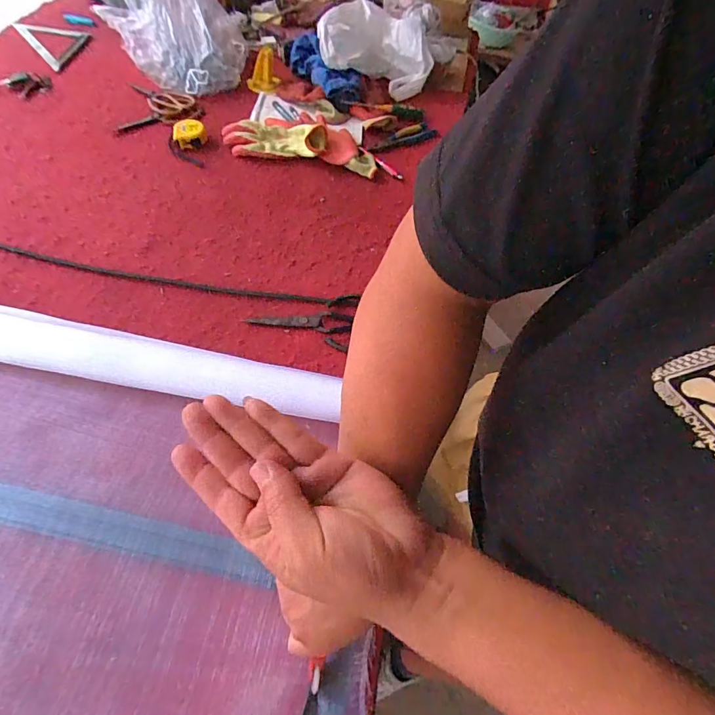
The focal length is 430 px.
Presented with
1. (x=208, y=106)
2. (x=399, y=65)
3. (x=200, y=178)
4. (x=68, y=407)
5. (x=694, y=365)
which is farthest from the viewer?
(x=399, y=65)

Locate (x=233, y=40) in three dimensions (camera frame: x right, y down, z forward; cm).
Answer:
(-34.4, -88.1, 118.5)

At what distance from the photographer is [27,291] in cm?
69.4

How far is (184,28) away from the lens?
1.054 metres

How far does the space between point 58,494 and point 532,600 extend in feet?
1.758

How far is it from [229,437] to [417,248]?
179mm

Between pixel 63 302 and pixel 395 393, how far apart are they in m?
0.650

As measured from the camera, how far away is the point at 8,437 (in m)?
0.557

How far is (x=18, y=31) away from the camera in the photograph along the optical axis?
1.169 m

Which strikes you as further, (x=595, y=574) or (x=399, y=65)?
(x=399, y=65)

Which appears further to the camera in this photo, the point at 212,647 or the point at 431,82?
the point at 431,82

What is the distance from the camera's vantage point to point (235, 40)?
118.8 centimetres

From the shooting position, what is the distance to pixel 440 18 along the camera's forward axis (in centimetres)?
121.7

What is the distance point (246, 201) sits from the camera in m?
0.870

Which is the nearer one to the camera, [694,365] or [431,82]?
[694,365]

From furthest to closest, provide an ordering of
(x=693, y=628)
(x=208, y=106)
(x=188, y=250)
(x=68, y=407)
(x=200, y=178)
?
(x=208, y=106) > (x=200, y=178) > (x=188, y=250) > (x=68, y=407) > (x=693, y=628)

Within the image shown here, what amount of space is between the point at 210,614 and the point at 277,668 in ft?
0.301

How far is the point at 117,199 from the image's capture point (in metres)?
0.834

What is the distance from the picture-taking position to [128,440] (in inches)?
22.49

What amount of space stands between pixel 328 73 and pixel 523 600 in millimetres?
1182

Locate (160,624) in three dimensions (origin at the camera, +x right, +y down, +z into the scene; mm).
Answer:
(-214, 290, 461)

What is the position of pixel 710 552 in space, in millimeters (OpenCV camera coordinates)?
(225, 125, 272)

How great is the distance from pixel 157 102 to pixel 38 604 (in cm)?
105.2
